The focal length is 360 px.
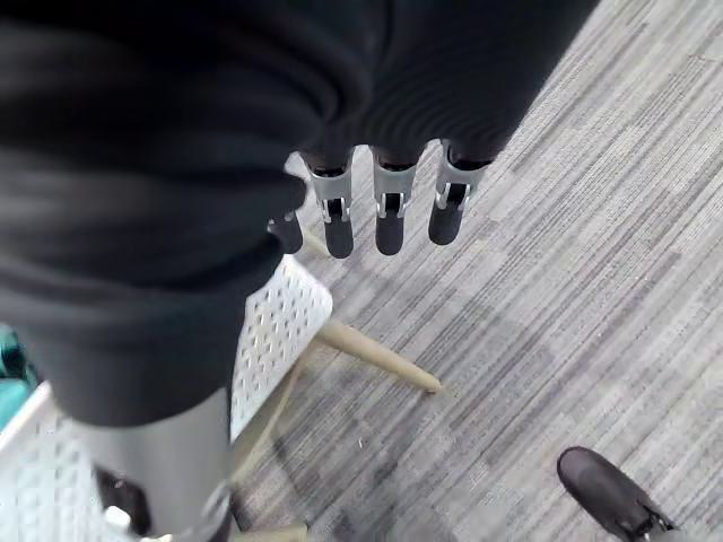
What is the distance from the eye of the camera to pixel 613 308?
20.03 inches

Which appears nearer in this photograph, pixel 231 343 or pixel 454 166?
pixel 231 343

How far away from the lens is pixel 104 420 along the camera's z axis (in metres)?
0.070

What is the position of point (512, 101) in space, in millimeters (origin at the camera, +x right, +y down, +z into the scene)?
(36, -40, 76)

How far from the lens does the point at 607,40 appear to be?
0.666 meters

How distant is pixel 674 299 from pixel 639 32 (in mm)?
519

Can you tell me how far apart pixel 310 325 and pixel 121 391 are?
157mm

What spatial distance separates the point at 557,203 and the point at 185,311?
2.171 feet

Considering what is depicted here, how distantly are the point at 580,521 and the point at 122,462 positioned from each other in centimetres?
58.0

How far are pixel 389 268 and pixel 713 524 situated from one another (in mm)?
545

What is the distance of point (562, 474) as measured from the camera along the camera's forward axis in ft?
1.527

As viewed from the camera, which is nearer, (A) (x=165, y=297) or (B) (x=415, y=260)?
(A) (x=165, y=297)

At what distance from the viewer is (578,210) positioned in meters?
0.571

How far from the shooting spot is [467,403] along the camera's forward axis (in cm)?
53.4

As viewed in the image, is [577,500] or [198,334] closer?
[198,334]

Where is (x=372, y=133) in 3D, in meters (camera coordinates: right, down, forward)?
(0.006, -0.035, 0.080)

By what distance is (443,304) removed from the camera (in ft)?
1.971

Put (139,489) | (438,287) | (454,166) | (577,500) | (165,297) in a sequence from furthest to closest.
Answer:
(438,287)
(577,500)
(454,166)
(139,489)
(165,297)

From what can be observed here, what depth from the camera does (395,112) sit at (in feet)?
0.244

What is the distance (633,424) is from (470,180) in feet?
1.703

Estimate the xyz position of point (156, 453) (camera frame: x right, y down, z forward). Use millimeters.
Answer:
(-41, 36, 77)

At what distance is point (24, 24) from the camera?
0.121ft

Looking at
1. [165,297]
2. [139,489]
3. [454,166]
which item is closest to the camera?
[165,297]
